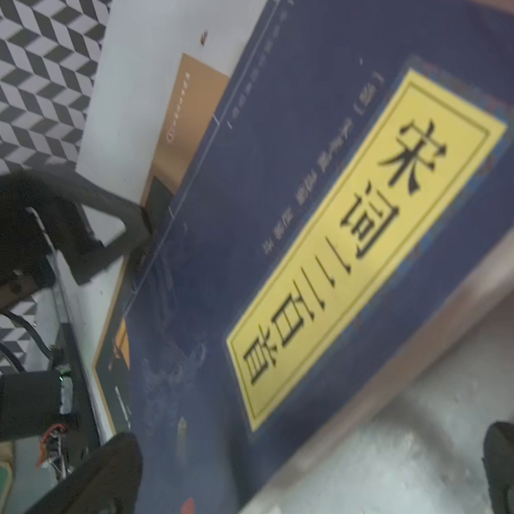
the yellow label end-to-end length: 9cm
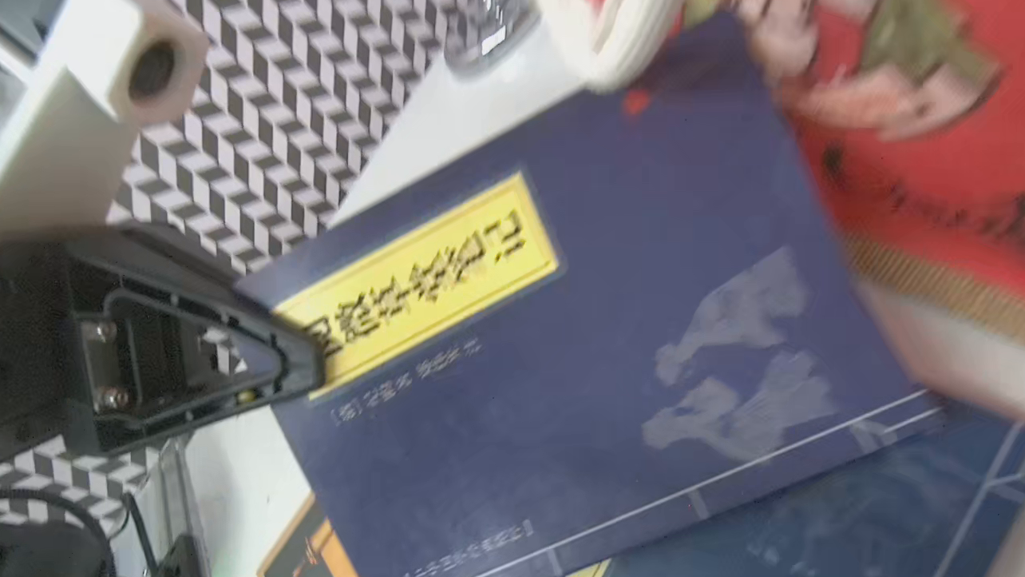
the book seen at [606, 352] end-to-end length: 18cm
